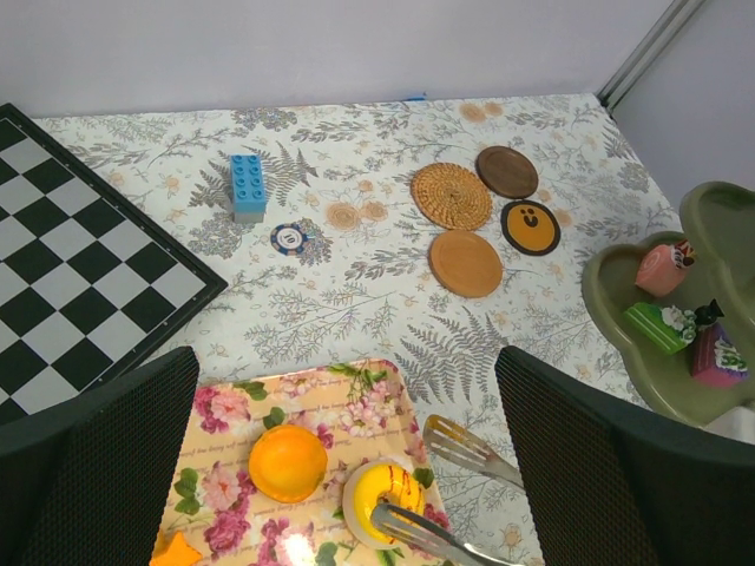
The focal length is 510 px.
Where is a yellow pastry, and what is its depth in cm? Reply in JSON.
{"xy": [380, 482], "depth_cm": 42.0}
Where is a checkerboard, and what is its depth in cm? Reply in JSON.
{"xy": [25, 285], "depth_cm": 44.4}
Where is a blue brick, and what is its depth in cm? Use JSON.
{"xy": [248, 171], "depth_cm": 54.0}
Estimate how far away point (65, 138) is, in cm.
55.3
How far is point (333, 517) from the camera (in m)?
0.43
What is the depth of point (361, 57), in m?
0.63
